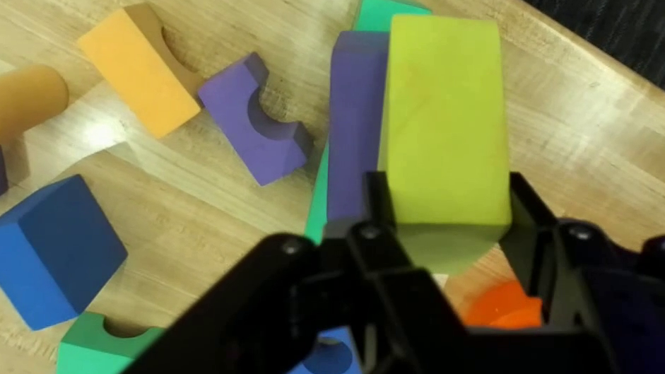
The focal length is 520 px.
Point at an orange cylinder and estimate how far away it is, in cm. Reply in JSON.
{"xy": [12, 103], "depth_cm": 30.9}
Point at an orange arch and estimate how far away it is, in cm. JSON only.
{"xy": [143, 73], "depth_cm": 31.7}
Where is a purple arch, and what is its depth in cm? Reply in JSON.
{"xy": [251, 121], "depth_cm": 32.8}
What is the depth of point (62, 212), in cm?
35.4
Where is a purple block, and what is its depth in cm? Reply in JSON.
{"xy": [352, 128], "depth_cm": 20.4}
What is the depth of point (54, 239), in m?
0.338
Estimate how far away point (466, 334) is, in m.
0.085
